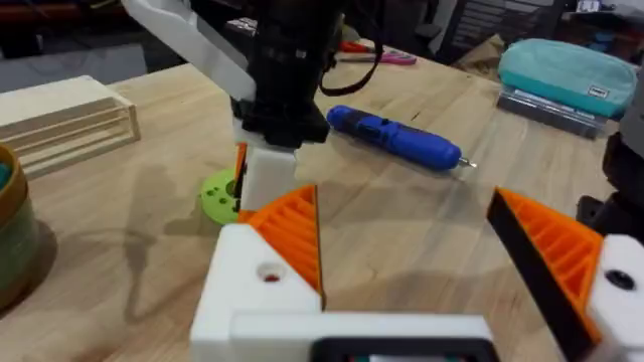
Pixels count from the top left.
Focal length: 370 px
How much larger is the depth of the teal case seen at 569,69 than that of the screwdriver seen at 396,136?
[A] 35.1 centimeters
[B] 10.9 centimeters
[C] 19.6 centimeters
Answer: C
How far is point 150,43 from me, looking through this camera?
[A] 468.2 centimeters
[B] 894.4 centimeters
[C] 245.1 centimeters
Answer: C
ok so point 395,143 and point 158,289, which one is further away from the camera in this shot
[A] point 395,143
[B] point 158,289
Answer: A
